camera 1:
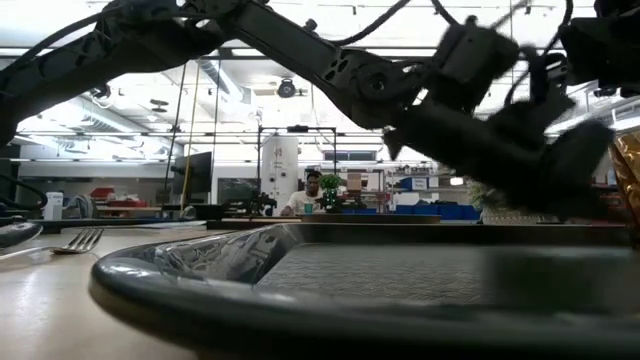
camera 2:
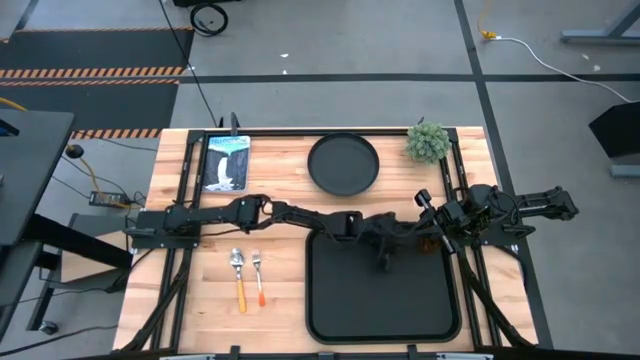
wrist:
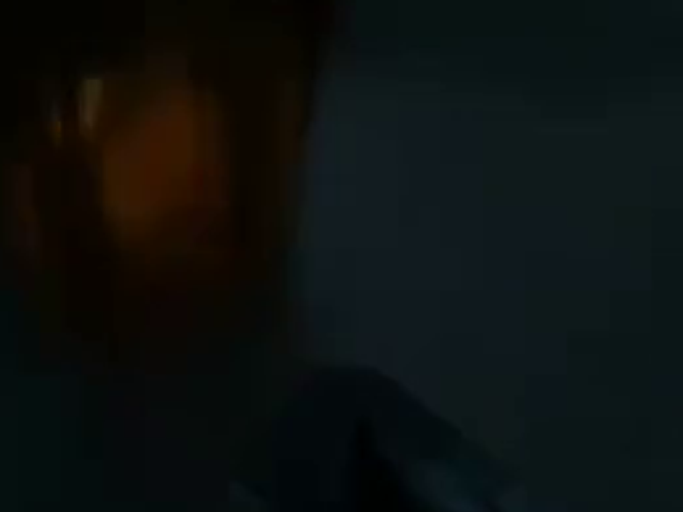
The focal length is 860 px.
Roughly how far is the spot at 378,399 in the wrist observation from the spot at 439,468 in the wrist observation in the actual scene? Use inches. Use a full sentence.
The straight-line distance between the spot at 378,399 in the wrist observation and the spot at 439,468 in the wrist observation is 0.7 in.
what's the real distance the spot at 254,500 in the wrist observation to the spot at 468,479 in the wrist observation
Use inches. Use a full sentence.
The real-world distance between the spot at 254,500 in the wrist observation and the spot at 468,479 in the wrist observation is approximately 0.8 in.
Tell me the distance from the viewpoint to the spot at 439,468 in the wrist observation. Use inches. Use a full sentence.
In camera coordinates, the spot at 439,468 in the wrist observation has a depth of 3.1 in.
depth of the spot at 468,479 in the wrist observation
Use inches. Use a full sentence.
In camera coordinates, the spot at 468,479 in the wrist observation has a depth of 3.0 in.
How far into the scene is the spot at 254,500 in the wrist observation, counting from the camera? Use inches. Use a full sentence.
The camera is separated from the spot at 254,500 in the wrist observation by 2.8 in.
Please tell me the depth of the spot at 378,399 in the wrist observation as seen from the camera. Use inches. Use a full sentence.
The spot at 378,399 in the wrist observation is at a depth of 3.8 in.
